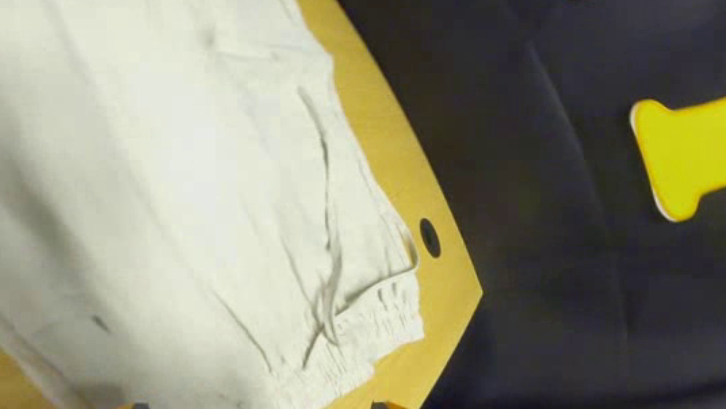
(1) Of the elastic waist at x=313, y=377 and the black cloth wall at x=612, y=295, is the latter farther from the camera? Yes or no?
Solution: yes
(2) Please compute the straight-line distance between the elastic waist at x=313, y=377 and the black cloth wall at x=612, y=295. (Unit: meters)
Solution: 0.503 m
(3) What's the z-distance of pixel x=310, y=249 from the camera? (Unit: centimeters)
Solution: 29.5 cm
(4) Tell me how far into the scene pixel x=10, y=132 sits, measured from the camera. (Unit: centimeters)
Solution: 13.9 cm
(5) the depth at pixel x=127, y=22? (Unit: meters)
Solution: 0.231 m
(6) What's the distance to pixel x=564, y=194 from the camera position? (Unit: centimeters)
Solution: 56.3 cm
